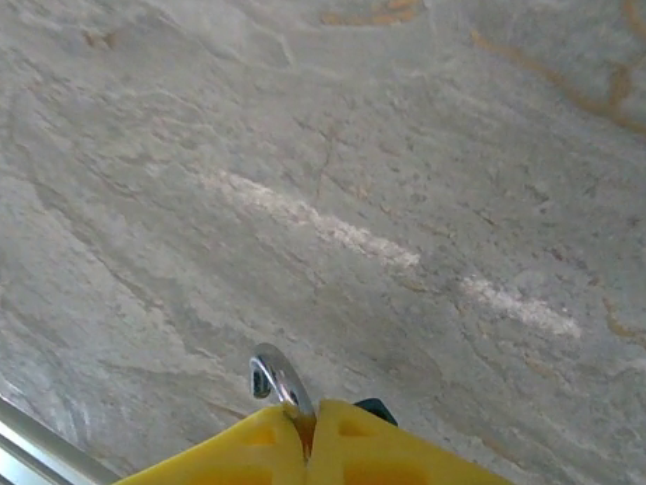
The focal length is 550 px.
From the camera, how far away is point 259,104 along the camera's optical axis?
139 mm

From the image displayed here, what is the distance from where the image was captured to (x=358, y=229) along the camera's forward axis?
14.0 centimetres

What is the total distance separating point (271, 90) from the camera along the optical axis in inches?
5.37

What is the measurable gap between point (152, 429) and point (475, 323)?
13.0 cm

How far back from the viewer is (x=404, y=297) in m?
0.14

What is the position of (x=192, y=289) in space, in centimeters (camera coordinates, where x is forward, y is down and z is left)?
(17.0, 1.5, 4.1)

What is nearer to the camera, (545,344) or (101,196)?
(545,344)

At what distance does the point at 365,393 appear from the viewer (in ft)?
0.52

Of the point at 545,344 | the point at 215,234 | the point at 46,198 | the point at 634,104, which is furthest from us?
the point at 46,198

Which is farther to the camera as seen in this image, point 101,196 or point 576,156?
point 101,196

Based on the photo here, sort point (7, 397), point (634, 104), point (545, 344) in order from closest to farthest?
1. point (634, 104)
2. point (545, 344)
3. point (7, 397)

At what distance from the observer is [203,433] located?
191mm

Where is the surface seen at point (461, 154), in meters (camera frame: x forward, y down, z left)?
(0.124, -0.020, -0.031)

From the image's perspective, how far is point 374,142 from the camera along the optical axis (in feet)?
0.43

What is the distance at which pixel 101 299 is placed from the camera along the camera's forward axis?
189 millimetres

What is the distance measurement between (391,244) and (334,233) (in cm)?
1.6

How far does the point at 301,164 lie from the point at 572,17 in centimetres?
6.8

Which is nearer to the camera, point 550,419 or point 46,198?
point 550,419

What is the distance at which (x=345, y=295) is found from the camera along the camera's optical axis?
5.84 inches

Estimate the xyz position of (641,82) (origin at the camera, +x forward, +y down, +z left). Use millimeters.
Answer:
(106, -31, -61)

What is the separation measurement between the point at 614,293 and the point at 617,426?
0.111ft

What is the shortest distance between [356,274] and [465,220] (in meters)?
0.03

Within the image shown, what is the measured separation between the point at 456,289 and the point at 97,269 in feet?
0.39
